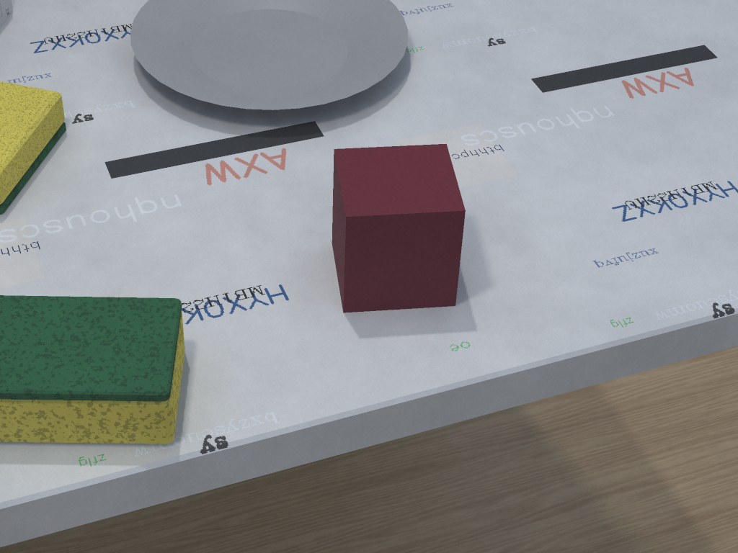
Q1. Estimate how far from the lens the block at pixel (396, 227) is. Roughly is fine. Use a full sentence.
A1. The distance from the camera to the block at pixel (396, 227) is 68 cm.

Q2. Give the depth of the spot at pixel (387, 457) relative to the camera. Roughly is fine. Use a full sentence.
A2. In camera coordinates, the spot at pixel (387, 457) has a depth of 161 cm.

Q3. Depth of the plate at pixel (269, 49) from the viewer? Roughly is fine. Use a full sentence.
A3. Measured from the camera, the plate at pixel (269, 49) is 89 cm away.

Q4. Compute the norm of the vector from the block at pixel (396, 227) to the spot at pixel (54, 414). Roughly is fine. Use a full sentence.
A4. The actual distance between the block at pixel (396, 227) and the spot at pixel (54, 414) is close to 19 cm.

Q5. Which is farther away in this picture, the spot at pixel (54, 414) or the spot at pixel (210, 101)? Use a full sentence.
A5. Between the spot at pixel (54, 414) and the spot at pixel (210, 101), the greater distance from the camera belongs to the spot at pixel (210, 101).

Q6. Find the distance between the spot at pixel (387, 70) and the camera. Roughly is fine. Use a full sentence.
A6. The spot at pixel (387, 70) appears at a camera distance of 85 cm.

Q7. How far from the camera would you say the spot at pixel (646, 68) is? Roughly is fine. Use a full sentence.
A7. The camera sees the spot at pixel (646, 68) at a depth of 90 cm.

